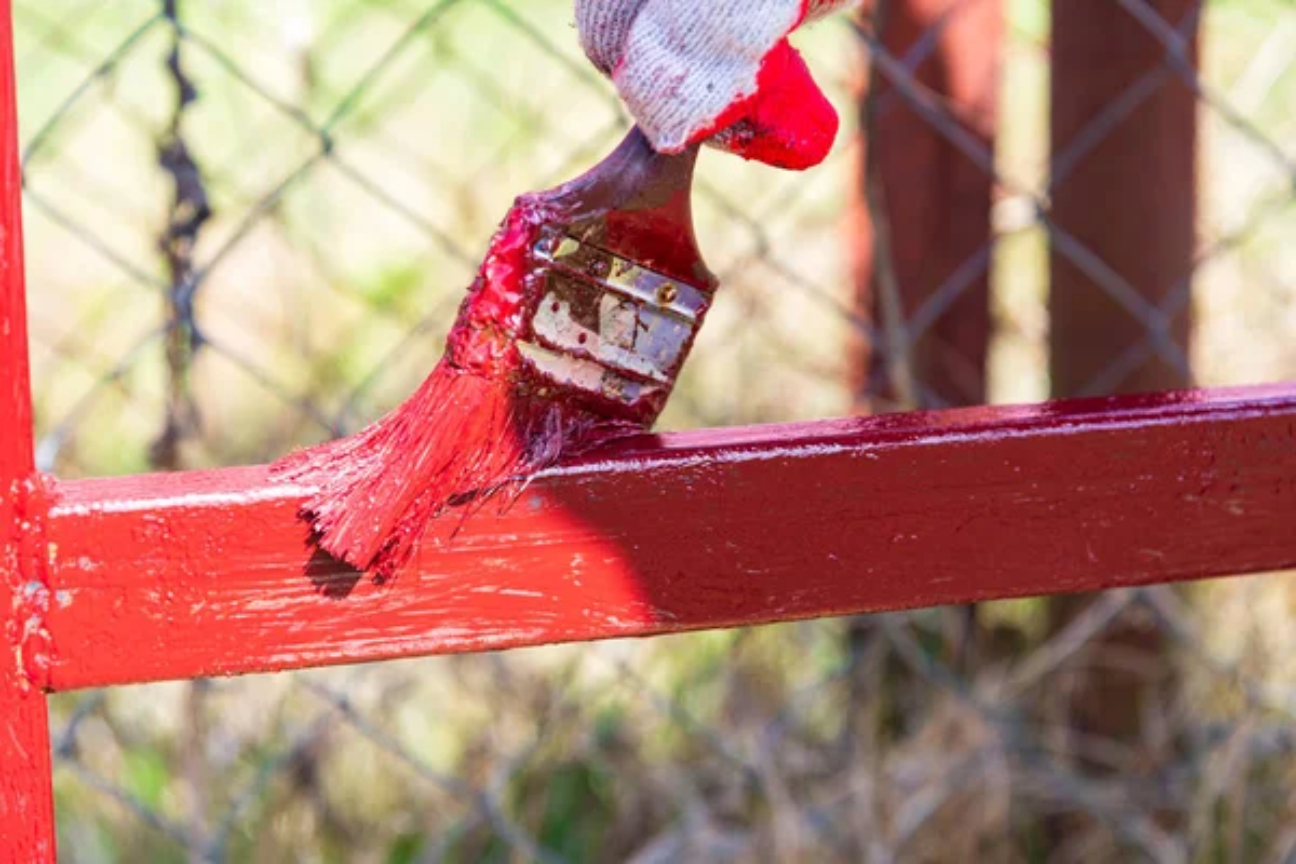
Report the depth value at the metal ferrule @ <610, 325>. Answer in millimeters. 625 mm.
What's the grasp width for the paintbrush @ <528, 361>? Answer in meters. 0.050 m.
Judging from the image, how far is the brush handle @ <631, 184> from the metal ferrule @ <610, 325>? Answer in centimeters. 3.6 cm.
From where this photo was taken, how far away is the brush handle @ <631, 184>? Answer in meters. 0.617 m.
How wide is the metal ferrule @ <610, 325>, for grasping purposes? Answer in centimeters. 4.7 cm.
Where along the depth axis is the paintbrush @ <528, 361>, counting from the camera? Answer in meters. 0.621 m.
